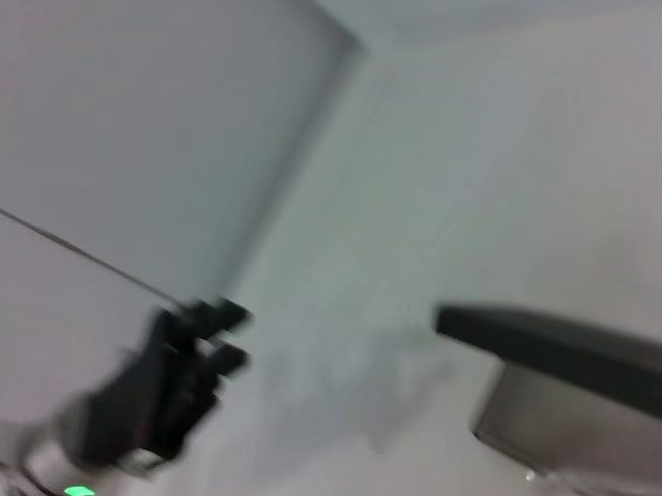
Looking at point (612, 68) and point (369, 172), what sits nearer the lens is point (612, 68).
Of point (431, 199) and point (140, 125), the one with the larger depth is point (140, 125).
Seen from the camera, point (331, 192) lies at a depth of 70.7 cm.
Point (161, 232) sits 75.0 cm from the camera.
Along the camera's viewing axis, point (312, 481) is 51.4 cm out.
